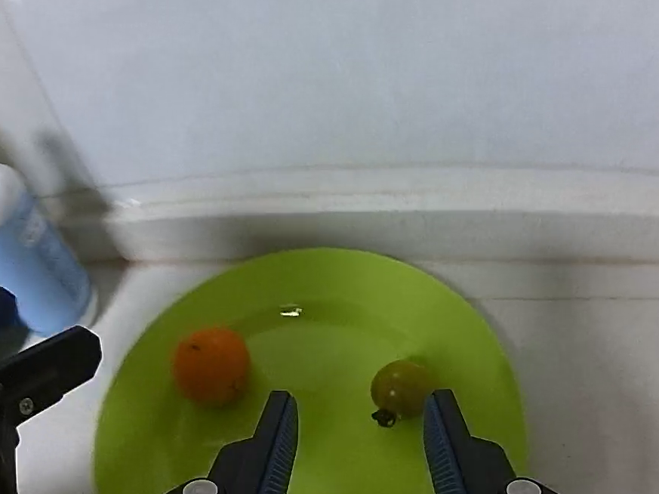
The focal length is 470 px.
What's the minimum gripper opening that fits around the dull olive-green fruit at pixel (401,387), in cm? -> 3.2cm
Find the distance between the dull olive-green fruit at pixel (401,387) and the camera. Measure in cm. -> 20.4cm
